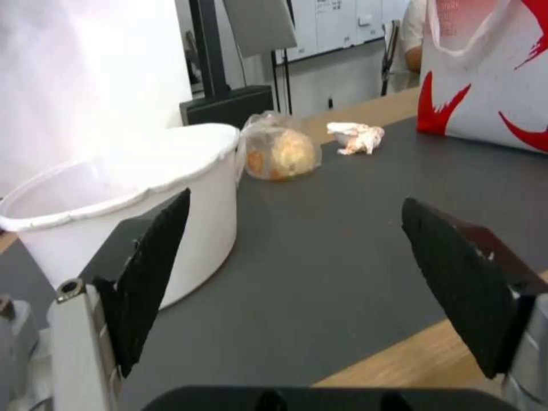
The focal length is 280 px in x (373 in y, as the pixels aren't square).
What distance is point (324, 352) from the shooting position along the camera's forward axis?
198 mm

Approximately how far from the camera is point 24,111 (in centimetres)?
65.5

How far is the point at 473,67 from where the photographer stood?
38.5 centimetres

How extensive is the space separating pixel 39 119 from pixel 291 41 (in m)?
1.397

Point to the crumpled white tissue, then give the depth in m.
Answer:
[357, 138], 0.497 m

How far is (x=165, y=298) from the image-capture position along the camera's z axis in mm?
251

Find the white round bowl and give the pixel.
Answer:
(143, 193)

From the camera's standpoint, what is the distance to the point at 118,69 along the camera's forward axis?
68.4 centimetres

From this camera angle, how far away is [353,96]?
3.338 m

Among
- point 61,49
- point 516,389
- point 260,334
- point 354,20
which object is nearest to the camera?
point 516,389

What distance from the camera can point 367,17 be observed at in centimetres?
299.0

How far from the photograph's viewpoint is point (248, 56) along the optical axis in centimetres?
192.0

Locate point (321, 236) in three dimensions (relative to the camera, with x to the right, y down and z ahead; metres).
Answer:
(0.054, 0.024, 0.310)

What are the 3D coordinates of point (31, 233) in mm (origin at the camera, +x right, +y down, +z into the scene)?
(-183, 15, 207)

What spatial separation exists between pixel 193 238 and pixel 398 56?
249.1cm

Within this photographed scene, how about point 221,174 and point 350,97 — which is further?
point 350,97

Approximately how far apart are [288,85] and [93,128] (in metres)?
1.641

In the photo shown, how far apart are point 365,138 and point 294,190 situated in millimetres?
167

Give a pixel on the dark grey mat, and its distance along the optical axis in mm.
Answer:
[342, 229], 316 mm

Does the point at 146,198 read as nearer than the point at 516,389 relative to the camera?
No
